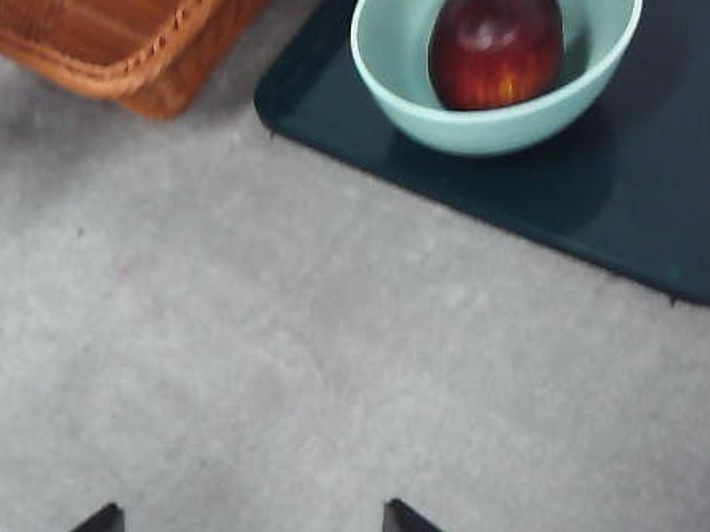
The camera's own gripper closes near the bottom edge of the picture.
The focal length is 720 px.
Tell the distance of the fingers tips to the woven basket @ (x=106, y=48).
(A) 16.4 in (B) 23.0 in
(A) 16.4 in
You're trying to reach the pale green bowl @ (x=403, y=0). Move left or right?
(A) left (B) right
(B) right
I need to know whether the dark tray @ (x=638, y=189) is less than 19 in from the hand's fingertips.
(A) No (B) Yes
(B) Yes
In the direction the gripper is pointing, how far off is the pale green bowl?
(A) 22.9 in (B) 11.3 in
(B) 11.3 in
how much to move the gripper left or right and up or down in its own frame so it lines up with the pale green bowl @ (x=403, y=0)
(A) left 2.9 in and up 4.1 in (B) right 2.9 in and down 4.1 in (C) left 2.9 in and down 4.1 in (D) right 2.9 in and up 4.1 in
(D) right 2.9 in and up 4.1 in
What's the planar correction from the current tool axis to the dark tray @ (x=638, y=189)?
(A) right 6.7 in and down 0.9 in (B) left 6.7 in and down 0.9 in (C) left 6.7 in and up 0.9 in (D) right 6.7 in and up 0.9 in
(D) right 6.7 in and up 0.9 in
